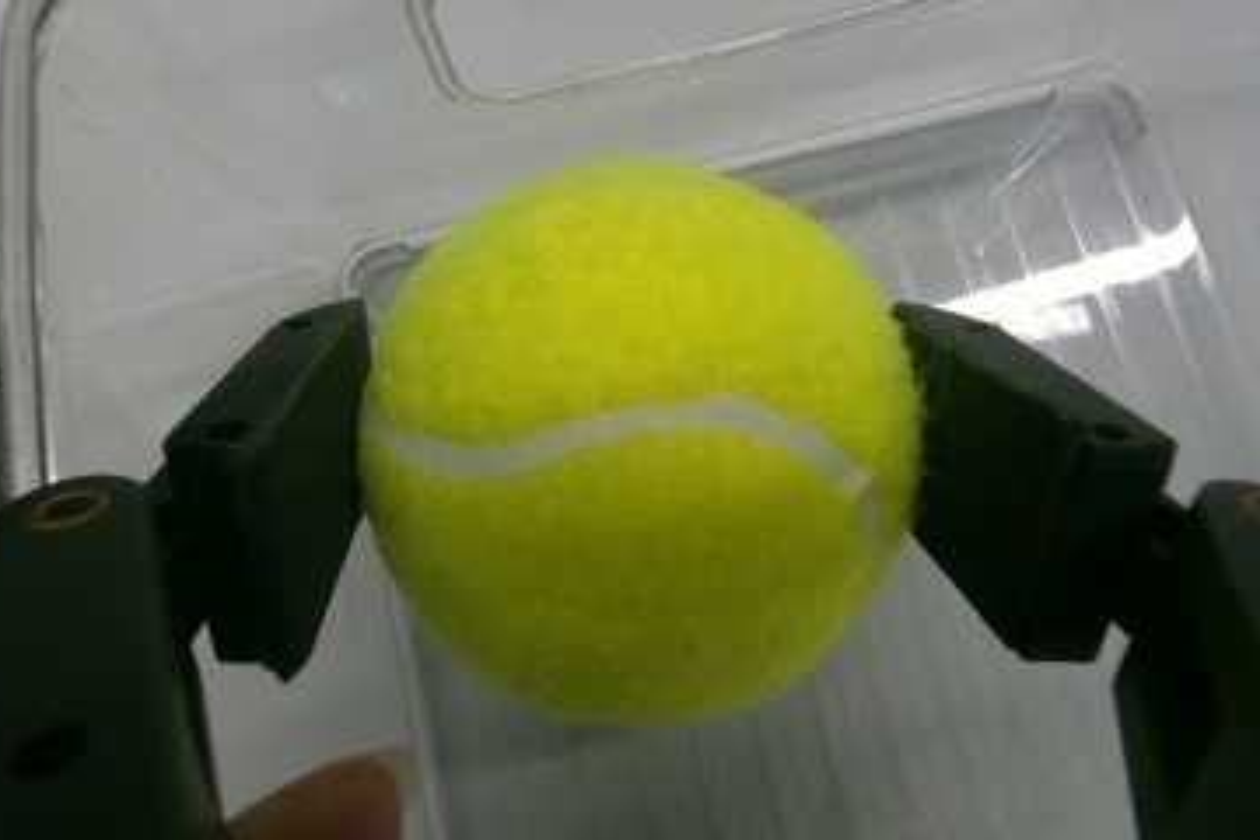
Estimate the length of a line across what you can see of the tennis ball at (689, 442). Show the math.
Actual size ≈ 6.7 cm
Endpoints: (362, 442), (918, 442)
Size in pixels = 918 − 362 = 556 px
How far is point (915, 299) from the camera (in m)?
0.128
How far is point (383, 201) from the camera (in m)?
0.140
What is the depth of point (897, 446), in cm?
8.8
